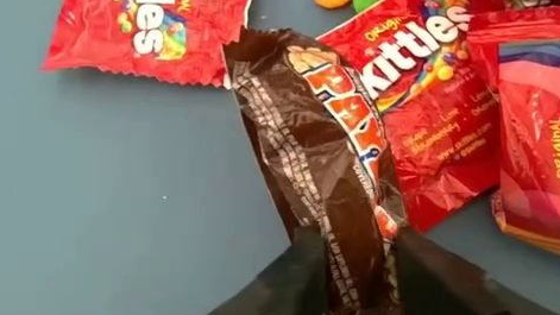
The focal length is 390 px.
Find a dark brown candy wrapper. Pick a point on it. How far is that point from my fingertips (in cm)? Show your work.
Where the fingertips would meet: pixel (359, 253), depth ≈ 11.0 cm
Dark brown candy wrapper: pixel (314, 126), depth ≈ 9.5 cm
Ahead = object depth - fingertip depth = 9.5 - 11.0 = -1.5 cm
Right of the fingertips ≈ -1.2 cm
Down from the fingertips ≈ -3.4 cm
Distance = √(ahead² + right² + down²) = √((-1.5)² + (-1.2)² + (-3.4)²) = 3.9 cm
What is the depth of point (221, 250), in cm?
12.3
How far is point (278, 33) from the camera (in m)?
0.100
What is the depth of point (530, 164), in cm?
10.0
